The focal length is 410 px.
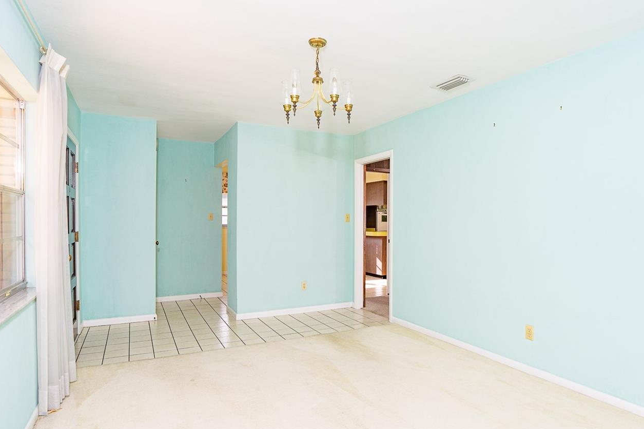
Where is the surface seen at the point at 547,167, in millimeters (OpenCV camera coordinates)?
(1813, -379, 3222)

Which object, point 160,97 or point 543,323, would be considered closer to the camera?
point 543,323

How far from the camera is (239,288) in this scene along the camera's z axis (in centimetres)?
524

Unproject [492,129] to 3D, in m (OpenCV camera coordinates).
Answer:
(1.57, -0.78, 3.72)

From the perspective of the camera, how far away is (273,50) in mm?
3064

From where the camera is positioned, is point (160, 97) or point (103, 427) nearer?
point (103, 427)

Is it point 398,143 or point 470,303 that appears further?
point 398,143

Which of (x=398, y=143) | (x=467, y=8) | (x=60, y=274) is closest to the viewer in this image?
(x=467, y=8)

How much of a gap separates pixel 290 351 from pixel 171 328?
5.70ft

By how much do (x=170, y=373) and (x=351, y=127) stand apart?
3.68 metres

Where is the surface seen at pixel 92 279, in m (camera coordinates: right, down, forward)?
(-2.73, 0.78, 4.99)

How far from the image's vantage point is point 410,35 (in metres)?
2.79

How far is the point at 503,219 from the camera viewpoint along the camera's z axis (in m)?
3.59

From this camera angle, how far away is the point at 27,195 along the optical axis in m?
2.78

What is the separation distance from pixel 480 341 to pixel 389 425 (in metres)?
1.68

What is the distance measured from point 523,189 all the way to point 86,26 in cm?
344

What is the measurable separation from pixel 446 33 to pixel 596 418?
2.71 m

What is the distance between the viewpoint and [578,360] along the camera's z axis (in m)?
2.92

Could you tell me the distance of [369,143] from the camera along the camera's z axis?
5617 millimetres

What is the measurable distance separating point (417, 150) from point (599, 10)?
237cm

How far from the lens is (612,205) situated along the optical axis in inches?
109

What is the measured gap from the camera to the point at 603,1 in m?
2.33

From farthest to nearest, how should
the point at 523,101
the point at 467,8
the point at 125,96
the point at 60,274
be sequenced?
the point at 125,96 > the point at 523,101 > the point at 60,274 > the point at 467,8
